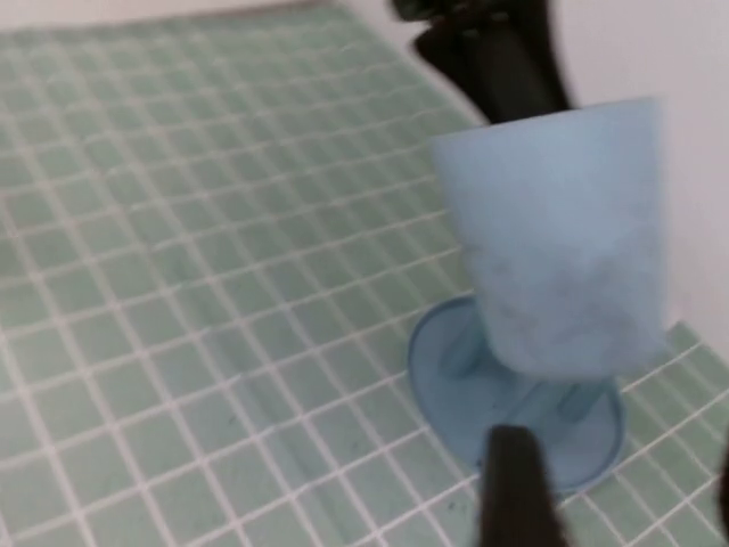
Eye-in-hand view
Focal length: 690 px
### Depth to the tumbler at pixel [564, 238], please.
Around 0.285 meters.

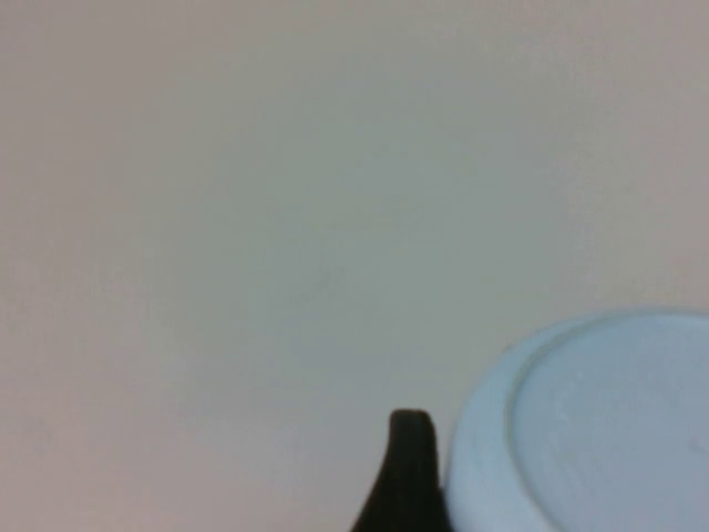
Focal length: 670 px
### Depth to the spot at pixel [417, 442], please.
Around 0.101 meters.

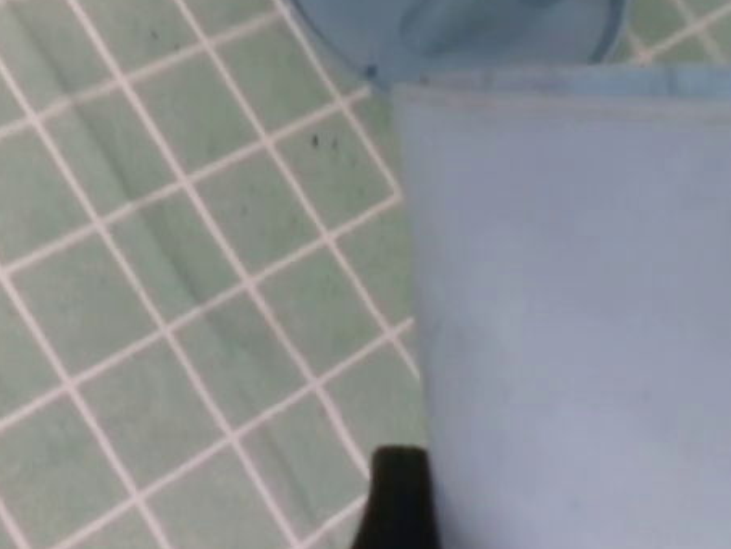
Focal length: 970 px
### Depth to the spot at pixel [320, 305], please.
Around 0.391 meters.

